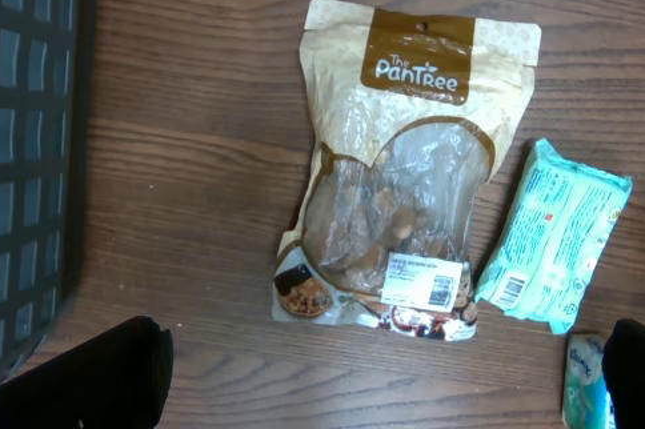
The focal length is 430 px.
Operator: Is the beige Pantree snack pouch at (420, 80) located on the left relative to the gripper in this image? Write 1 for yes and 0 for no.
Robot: 0
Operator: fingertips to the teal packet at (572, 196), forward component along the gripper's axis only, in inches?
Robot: 7.5 inches.
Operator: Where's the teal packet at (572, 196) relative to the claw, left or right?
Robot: Right.
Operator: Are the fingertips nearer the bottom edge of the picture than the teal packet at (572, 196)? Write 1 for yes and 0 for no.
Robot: 1.
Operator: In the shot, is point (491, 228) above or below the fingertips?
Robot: Above.
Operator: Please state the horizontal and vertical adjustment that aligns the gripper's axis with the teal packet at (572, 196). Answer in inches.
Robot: 5.3 inches to the right, 2.4 inches down.
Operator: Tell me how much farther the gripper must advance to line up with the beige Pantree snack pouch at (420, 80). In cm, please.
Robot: 21.2 centimetres.
